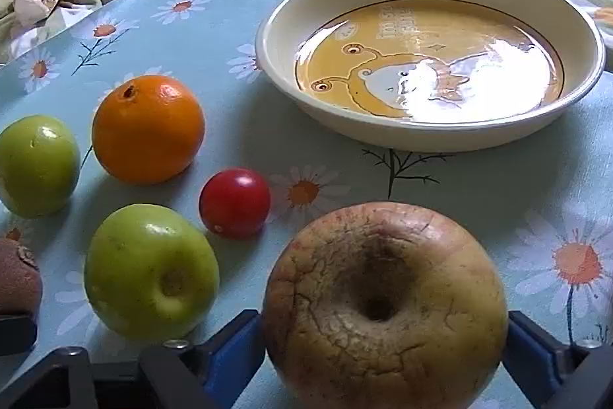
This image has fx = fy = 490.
[request] To drag the cream plate @ x=436, y=56 across to the wrinkled brown apple @ x=385, y=310, does it go up or down in the image?
[reply] down
[request] Is the wrinkled brown apple @ x=385, y=310 more than 10 cm wide from edge to edge?
[reply] no
[request] If the wrinkled brown apple @ x=385, y=310 were pushed to the cream plate @ x=436, y=56, would it move closer to the viewer or farther from the viewer?
[reply] farther
[request] In this wrist photo, which way must the cream plate @ x=436, y=56 be shifted sideways to sit at the horizontal centre?
[reply] left
